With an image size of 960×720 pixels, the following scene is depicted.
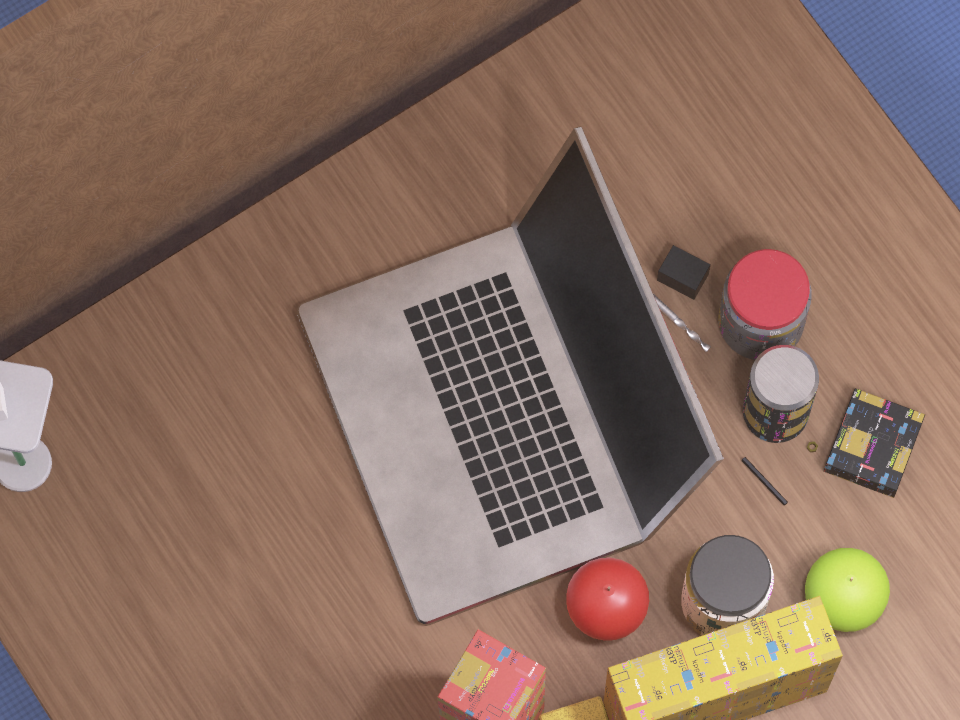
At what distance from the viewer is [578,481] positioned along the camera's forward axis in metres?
3.244

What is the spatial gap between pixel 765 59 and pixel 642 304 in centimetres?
41.6

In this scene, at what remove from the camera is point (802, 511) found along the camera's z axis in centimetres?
324.6

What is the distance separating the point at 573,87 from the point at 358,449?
446mm

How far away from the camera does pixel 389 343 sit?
3290 millimetres

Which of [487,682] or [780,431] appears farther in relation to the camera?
[780,431]

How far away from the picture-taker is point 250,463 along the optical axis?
3.267 metres

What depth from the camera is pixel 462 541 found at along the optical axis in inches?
127.10

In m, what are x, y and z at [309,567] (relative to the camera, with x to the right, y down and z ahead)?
(-0.168, 0.204, 3.234)

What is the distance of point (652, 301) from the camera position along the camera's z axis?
3084 mm

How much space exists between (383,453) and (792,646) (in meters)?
0.475

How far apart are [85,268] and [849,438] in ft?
2.575

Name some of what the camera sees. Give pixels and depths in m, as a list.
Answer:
- block [683, 272]: 3.290 m
- box [874, 443]: 3.237 m

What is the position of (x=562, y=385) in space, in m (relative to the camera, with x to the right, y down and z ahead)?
(0.082, 0.025, 3.275)

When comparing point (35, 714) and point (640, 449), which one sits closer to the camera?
point (640, 449)

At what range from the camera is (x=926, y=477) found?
3.255 meters

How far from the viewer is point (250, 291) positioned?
3.321 meters

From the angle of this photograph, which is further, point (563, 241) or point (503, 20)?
point (503, 20)
